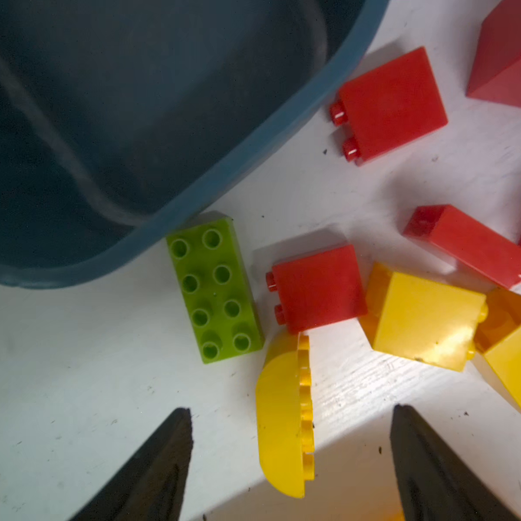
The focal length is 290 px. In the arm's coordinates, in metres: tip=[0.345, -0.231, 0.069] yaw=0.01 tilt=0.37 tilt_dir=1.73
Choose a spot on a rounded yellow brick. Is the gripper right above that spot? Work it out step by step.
Rounded yellow brick: at (282, 419)
Spot straight below the gripper: (299, 379)
Gap right in the image ≈ -0.007 m
Gap up in the image ≈ -0.016 m
Image right, in the arm's axes = (cos(yaw), sin(yaw)) = (cos(0.01), sin(0.01)) = (1.000, 0.010)
Image up, in the arm's axes = (-sin(yaw), cos(yaw)) = (-0.010, 1.000)
Move = gap right * image right + gap up * image up = -0.007 * (1.000, 0.010) + (-0.016) * (-0.010, 1.000) = (-0.007, -0.016) m
Goal = tip + move = (0.345, -0.231) + (-0.007, -0.016) = (0.338, -0.247) m
Distance to move = sqrt((-0.007)^2 + (-0.016)^2) = 0.017 m
Lined up (within 0.02 m)? 0.017 < 0.02, so yes
